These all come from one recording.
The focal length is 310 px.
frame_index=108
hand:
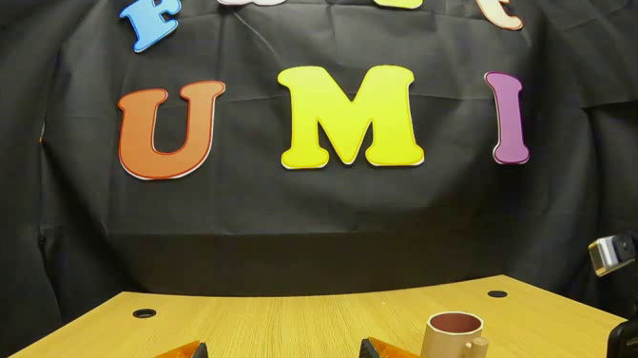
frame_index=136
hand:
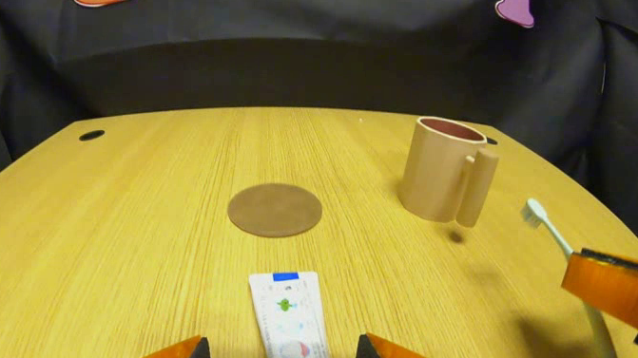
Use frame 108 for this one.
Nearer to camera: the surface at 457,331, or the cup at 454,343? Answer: the cup at 454,343
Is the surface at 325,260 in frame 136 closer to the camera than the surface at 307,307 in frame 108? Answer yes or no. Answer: yes
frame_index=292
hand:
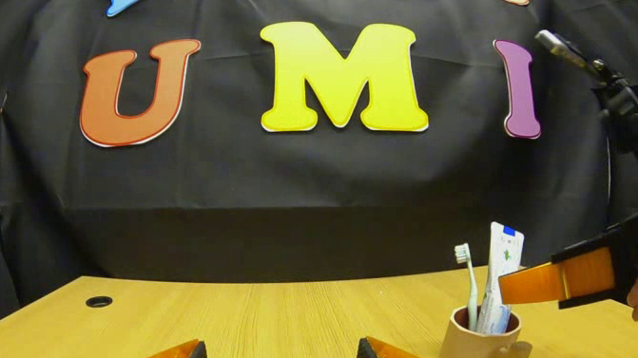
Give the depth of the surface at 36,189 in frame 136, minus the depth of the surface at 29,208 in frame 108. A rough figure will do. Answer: -0.21 meters
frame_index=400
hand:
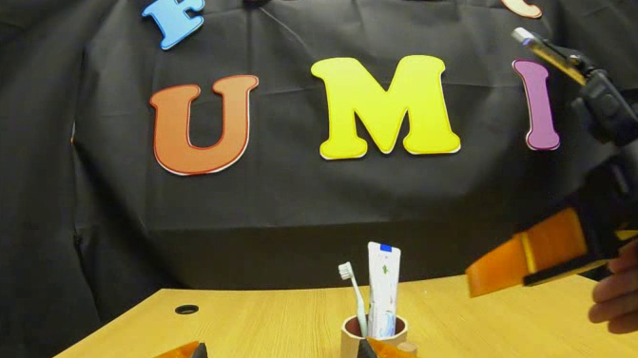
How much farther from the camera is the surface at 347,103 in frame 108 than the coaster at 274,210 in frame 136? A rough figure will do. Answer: 0.42 meters
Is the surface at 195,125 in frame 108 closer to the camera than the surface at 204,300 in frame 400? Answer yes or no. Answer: no
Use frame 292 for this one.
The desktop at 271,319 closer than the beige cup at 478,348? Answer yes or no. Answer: no
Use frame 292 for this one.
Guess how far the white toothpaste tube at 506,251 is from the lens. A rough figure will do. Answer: approx. 0.26 meters
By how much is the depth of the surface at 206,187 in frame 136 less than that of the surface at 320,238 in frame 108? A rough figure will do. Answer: 0.35 meters
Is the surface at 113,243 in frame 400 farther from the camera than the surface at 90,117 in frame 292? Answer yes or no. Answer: yes
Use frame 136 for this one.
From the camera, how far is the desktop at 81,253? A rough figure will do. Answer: approx. 0.20 meters
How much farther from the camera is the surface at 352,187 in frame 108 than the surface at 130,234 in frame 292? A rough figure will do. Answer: 0.17 meters
